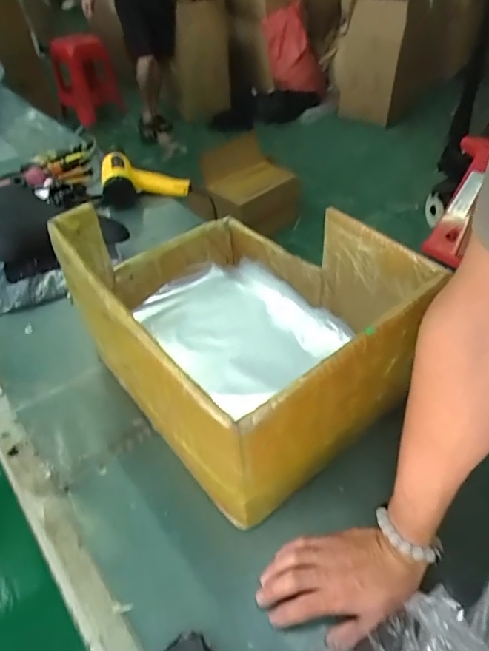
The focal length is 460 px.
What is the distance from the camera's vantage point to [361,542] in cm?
47.3

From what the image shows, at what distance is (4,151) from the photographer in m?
1.209

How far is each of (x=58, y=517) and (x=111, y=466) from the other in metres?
0.081

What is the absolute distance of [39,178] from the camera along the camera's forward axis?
1062 mm

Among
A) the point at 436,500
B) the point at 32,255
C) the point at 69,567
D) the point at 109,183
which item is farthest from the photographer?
the point at 109,183

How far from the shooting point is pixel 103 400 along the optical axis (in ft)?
2.130

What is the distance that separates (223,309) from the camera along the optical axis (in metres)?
0.747

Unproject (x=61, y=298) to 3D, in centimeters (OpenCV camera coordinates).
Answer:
(-32.3, -4.8, 80.5)

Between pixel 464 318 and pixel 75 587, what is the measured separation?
457 mm

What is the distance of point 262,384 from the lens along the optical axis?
0.643 metres

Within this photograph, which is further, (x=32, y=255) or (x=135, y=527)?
(x=32, y=255)

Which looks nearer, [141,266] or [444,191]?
[141,266]

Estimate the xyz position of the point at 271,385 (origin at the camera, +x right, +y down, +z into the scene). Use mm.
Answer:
(38, 85, 642)

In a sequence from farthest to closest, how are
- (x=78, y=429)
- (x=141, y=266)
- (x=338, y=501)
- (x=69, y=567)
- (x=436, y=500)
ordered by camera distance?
(x=141, y=266) → (x=78, y=429) → (x=338, y=501) → (x=69, y=567) → (x=436, y=500)

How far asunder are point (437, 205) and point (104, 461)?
6.834 ft

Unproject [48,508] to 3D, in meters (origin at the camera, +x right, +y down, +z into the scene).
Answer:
(-0.229, 0.214, 0.533)

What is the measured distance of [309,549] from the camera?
47.5 centimetres

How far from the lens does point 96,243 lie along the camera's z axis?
623 mm

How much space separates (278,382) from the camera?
0.646 meters

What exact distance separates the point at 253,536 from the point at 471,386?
0.302 metres

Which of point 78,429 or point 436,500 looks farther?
point 78,429

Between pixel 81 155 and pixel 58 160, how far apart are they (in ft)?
0.186

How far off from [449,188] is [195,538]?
2.026 metres
